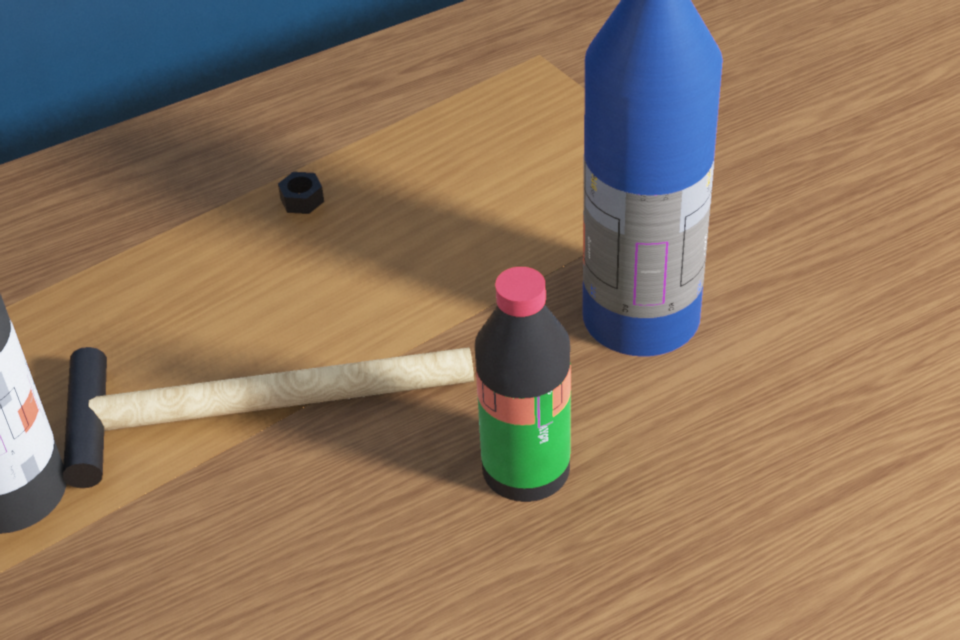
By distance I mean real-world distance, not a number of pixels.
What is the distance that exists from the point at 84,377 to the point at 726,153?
0.550 m

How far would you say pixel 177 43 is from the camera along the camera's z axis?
1662 mm

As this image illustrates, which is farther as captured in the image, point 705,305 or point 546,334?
point 705,305

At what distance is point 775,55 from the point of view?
4.525ft

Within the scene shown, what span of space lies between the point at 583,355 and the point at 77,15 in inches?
29.24

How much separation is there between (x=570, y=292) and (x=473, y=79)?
0.928 feet

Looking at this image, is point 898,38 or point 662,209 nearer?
point 662,209

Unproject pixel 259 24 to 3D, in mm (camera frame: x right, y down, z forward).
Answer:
(-242, -324, 1700)

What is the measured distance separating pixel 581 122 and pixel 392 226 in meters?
0.201

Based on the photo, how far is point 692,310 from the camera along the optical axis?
3.668 feet

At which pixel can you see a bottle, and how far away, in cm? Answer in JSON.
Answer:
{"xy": [523, 391], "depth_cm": 96.1}

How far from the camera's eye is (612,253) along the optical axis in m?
1.067

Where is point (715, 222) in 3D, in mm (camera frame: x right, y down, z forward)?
(187, -77, 1228)

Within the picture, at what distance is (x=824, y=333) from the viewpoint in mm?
1138

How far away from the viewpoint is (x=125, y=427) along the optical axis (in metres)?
1.090

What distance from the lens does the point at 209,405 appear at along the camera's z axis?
108.7cm

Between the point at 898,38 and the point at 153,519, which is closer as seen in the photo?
the point at 153,519

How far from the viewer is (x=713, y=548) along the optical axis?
3.305 ft

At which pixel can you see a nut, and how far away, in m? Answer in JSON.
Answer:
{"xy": [295, 194], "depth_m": 1.246}
